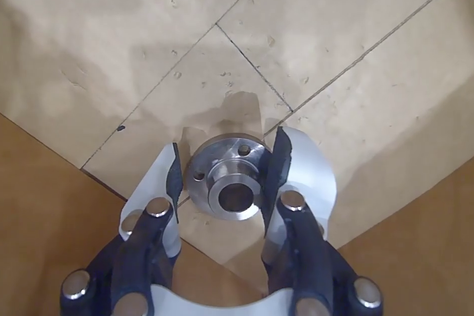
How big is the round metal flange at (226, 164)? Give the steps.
Real size ≈ 4.6 cm
Opposite edges: (217, 217), (233, 133)
Size in the image = √((233 - 217)² + (217 - 133)²) = 86 px
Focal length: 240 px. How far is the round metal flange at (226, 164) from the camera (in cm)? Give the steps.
Distance = focal length × real size / size in the image = 240 × 4.6 / 86 = 12.8 cm
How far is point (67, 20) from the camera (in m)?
0.105
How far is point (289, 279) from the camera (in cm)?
6.9
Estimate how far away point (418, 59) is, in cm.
12.1
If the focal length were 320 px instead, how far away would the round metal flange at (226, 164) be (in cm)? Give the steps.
Distance = focal length × real size / size in the image = 320 × 4.6 / 86 = 17.1 cm
